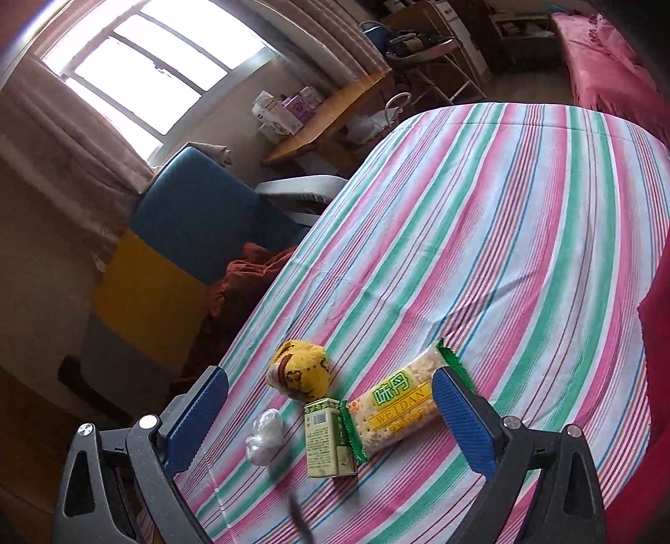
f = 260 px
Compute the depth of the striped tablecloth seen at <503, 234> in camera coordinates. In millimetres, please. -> 204 mm.
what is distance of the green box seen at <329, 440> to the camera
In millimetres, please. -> 194 mm.
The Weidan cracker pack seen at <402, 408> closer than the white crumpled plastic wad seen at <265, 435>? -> Yep.
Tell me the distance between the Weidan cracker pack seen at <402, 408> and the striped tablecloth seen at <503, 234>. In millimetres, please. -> 184 mm.
